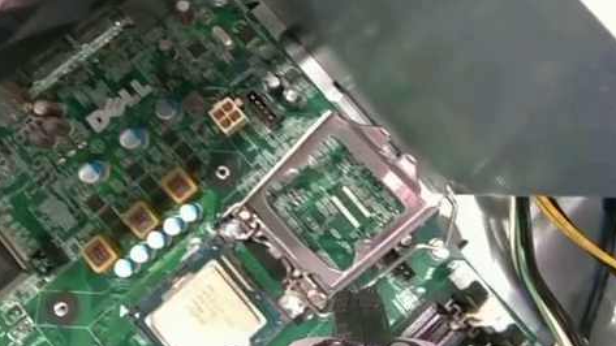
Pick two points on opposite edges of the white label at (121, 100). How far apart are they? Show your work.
Physical size ≈ 2.5 cm
Opposite edges: (90, 126), (143, 84)
Apparent size = sqrt((143 - 90)^2 + (126 - 84)^2) = 68 px
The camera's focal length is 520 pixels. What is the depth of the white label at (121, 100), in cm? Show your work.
Distance from the camera = focal length * physical size / apparent size = 520 * 2.5 / 68 = 19.1 cm
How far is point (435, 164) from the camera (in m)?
0.179
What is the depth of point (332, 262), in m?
0.195
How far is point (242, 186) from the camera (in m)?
0.198
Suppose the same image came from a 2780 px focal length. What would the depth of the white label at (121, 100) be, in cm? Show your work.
Distance from the camera = focal length * physical size / apparent size = 2780 * 2.5 / 68 = 102.2 cm
